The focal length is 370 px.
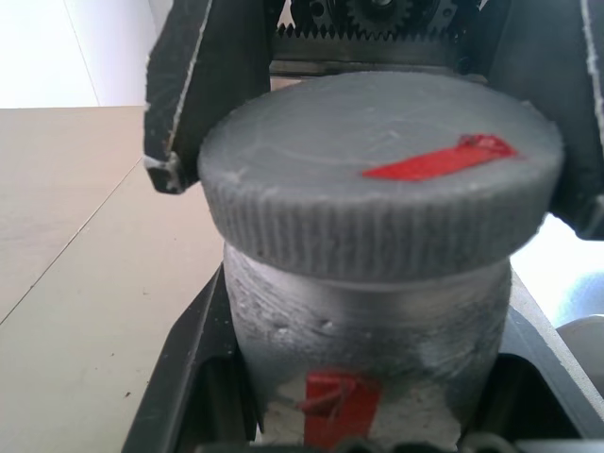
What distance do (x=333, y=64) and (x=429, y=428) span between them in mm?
81

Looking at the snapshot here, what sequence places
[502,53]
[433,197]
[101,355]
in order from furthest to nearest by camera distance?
[101,355] > [502,53] > [433,197]

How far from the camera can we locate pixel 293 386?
58mm

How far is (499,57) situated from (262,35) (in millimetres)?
47

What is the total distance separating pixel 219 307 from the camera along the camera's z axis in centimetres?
6.8

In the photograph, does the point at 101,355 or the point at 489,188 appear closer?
the point at 489,188

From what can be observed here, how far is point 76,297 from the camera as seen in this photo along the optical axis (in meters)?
0.28

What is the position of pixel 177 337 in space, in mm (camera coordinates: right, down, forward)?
(-21, 18, 62)

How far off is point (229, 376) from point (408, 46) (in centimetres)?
8.2

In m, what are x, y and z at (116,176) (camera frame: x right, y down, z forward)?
(-0.225, -0.063, 0.448)

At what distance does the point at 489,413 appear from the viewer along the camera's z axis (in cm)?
6.4

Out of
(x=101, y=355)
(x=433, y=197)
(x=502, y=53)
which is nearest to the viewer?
(x=433, y=197)

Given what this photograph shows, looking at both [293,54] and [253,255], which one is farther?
[293,54]

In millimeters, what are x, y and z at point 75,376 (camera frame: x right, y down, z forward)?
(-140, 91, 226)

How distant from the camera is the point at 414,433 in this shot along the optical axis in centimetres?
6.0

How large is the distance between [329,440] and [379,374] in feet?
0.05

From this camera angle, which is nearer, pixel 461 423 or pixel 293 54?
pixel 461 423

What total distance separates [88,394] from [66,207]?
248 mm

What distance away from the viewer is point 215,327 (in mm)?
63

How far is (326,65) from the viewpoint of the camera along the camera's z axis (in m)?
0.09

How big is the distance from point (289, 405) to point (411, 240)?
0.03 m

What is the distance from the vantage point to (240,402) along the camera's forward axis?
63mm

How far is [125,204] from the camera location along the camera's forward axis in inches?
15.47
